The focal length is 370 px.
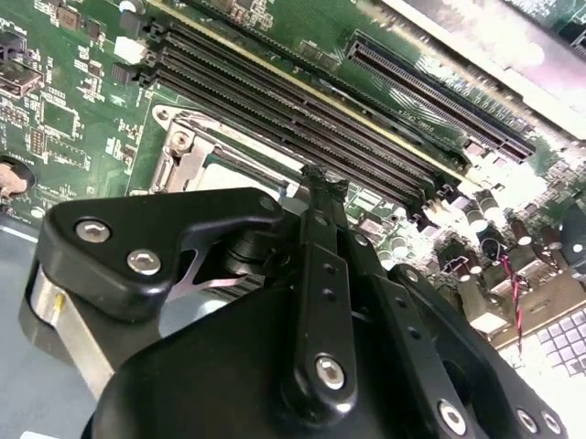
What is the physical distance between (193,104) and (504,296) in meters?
0.192

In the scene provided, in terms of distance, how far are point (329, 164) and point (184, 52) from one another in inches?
3.08

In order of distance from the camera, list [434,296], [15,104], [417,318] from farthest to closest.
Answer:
[15,104] > [434,296] > [417,318]

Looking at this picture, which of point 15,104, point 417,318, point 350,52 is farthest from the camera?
point 15,104

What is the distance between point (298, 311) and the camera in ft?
0.243

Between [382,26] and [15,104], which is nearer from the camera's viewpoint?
[382,26]

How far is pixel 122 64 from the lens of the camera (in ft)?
0.450

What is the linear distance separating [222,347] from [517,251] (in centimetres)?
18.4

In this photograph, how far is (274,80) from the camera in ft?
0.481

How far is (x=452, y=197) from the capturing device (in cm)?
15.9

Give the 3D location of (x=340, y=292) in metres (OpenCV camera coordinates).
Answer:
(0.011, 0.017, 0.084)

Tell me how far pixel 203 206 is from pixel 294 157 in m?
0.084

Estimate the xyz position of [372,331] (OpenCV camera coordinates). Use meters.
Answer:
(0.019, 0.027, 0.087)

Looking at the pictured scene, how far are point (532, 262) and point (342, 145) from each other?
0.115 m

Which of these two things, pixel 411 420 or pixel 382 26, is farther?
pixel 382 26

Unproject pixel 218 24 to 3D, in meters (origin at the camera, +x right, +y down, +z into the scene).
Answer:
(-0.025, -0.066, 0.123)

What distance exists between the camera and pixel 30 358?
18.3 centimetres

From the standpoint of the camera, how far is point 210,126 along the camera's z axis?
16.6cm

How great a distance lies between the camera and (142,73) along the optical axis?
0.140m

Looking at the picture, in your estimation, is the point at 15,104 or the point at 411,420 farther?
the point at 15,104

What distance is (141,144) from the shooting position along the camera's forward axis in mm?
178

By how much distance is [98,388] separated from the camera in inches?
2.57
